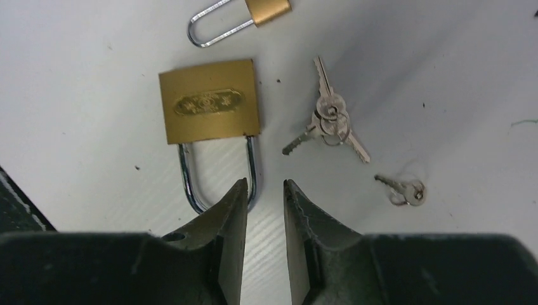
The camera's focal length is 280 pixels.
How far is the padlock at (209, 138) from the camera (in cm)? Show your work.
Physical span ~ 6.3 cm
Edge pixels: (168, 143), (259, 133)
Span in the image = sqrt((259 - 168)**2 + (143 - 133)**2) = 92 px
Depth = focal length * physical span / span in the image = 280 * 6.3 / 92 = 19.2 cm
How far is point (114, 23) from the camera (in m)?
0.205
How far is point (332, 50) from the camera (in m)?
0.182
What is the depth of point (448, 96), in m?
0.173
